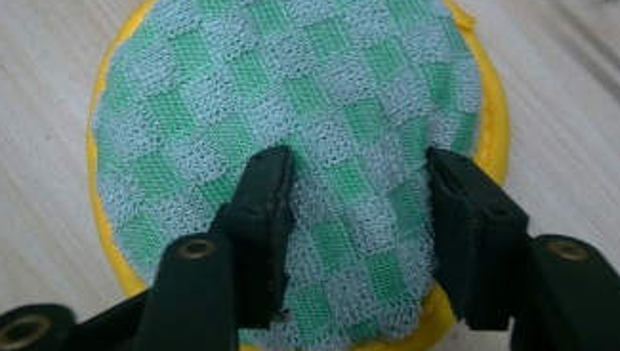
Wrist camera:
1. Please give distance of pixel [340, 109] from pixel [504, 258].
a: 5.1 centimetres
b: 2.8 centimetres
a: 5.1 centimetres
2. Pixel [340, 109] — depth?
a: 16.0 centimetres
b: 10.1 centimetres
b: 10.1 centimetres
3. What's the range from the camera to pixel [504, 258]?
a: 7.0 centimetres
b: 3.4 centimetres
a: 7.0 centimetres
4. I want to know how far pixel [483, 336] is from the camera.
a: 12.0 centimetres
b: 21.2 centimetres
a: 12.0 centimetres
5. Hey, which is nearer the camera, pixel [550, 111] or pixel [229, 96]?
a: pixel [229, 96]
b: pixel [550, 111]
a: pixel [229, 96]
6. Give me the depth of pixel [256, 134].
a: 24.5 centimetres
b: 15.3 centimetres
c: 9.5 centimetres
d: 39.3 centimetres
c: 9.5 centimetres
